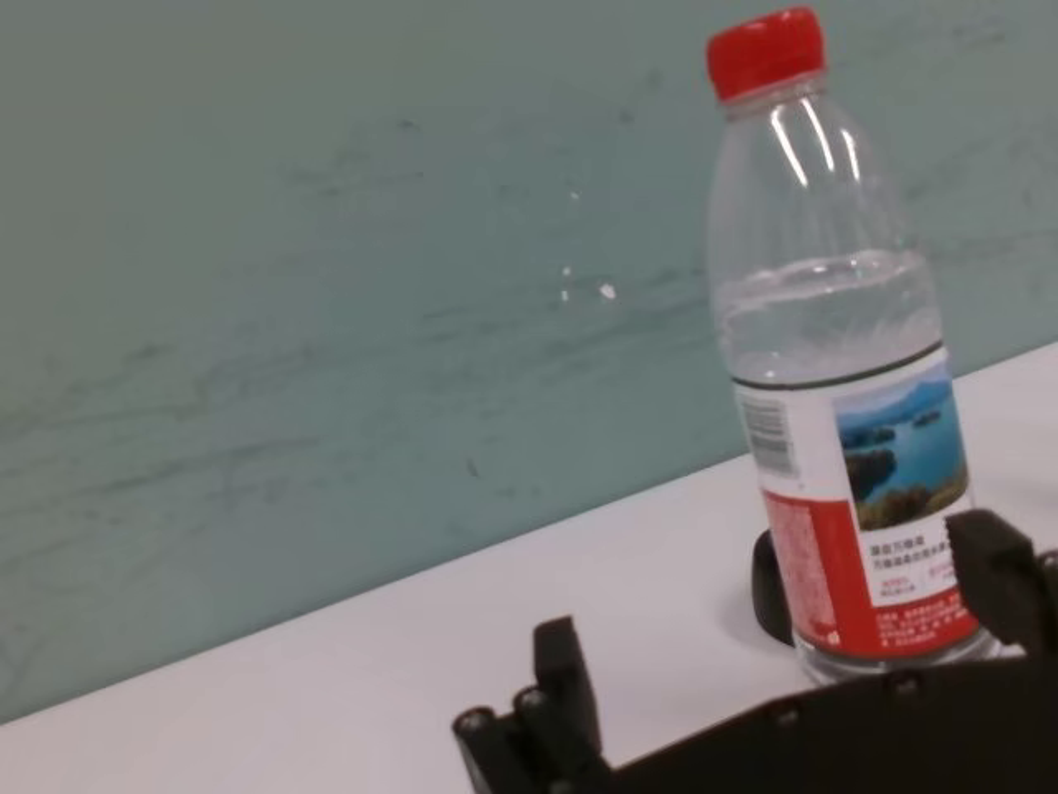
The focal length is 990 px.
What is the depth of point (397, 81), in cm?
52.3
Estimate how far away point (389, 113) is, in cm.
52.5
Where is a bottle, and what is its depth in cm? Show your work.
Location: (820, 285)
Edges: (728, 368), (939, 321)
Size in pixels = sqrt((939 - 728)^2 + (368 - 321)^2) = 216 px
Real size ≈ 6.1 cm
Distance = focal length * real size / size in pixels = 990 * 6.1 / 216 = 28.0 cm
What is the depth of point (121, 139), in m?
0.49
